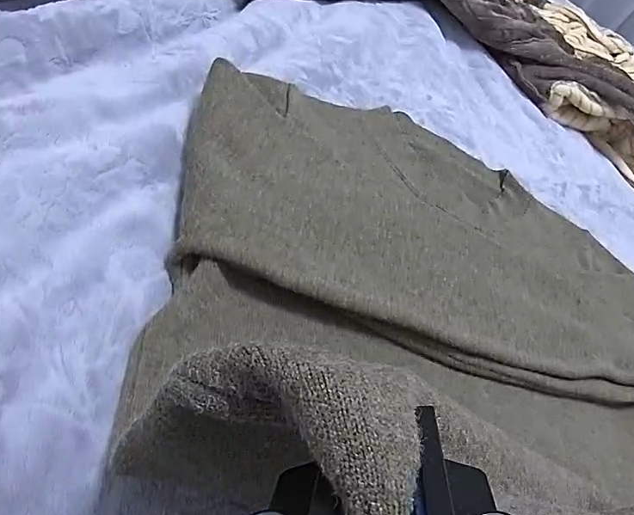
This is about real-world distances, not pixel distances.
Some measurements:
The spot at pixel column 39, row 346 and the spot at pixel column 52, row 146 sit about 0.132 m from each other.
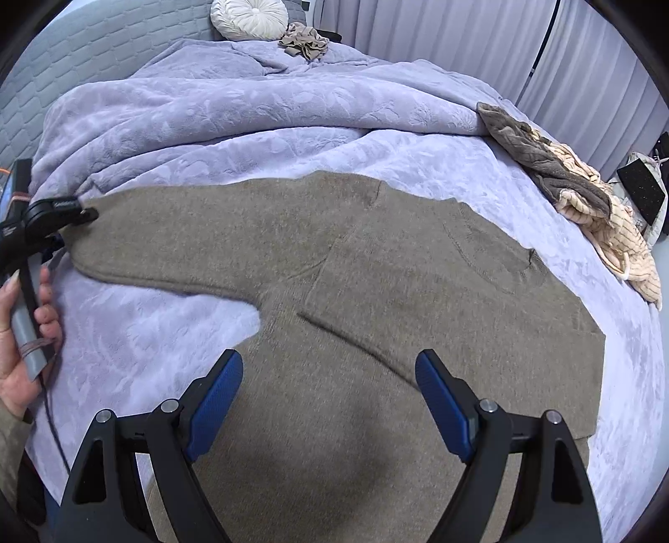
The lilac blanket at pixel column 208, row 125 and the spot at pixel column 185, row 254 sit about 0.208 m from each other.
